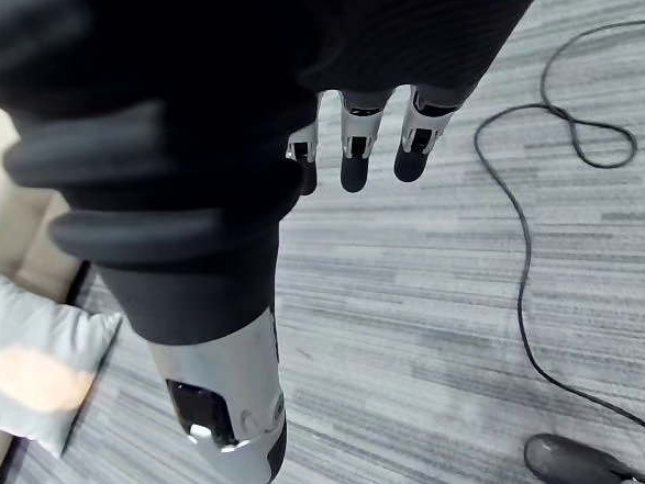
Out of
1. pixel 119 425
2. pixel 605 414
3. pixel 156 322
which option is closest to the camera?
pixel 156 322

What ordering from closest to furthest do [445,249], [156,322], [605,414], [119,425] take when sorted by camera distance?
[156,322] → [605,414] → [445,249] → [119,425]

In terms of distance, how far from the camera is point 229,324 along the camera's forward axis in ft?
0.22

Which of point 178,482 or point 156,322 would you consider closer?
point 156,322

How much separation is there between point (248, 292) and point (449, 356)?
59.7 centimetres

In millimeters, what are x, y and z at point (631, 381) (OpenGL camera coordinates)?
(442, -200, -484)

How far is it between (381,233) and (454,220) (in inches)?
5.72

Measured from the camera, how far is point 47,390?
869mm

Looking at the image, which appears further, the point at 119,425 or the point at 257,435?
the point at 119,425

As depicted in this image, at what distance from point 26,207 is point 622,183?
1.52m

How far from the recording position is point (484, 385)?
1.797ft

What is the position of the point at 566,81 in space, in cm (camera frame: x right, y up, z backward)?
(48.1, 31.7, -68.9)

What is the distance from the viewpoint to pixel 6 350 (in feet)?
2.77

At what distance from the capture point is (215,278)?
0.06 meters

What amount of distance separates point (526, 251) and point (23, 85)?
685mm

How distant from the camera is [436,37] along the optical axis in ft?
0.23

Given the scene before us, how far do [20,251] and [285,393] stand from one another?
38.85 inches

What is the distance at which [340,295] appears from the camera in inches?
28.03

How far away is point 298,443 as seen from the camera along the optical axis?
62.8cm

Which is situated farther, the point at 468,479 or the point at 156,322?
the point at 468,479

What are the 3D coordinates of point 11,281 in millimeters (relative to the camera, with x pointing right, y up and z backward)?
(-975, -124, -979)

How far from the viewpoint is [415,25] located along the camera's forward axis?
6.4 cm

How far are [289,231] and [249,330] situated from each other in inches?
30.92
